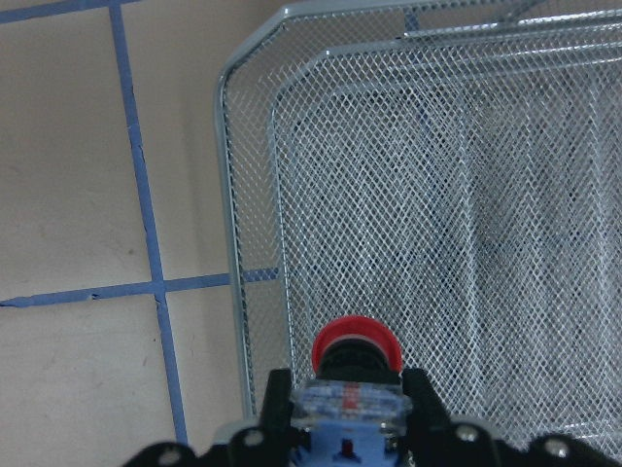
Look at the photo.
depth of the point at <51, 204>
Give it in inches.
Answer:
15 in.
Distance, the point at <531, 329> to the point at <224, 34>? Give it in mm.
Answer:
341 mm.
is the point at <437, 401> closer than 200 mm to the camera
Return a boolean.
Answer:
True
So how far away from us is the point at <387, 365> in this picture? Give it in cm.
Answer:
17 cm.
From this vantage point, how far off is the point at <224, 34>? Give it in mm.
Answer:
363 mm.
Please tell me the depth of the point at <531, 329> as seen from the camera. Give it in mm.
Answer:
356 mm.
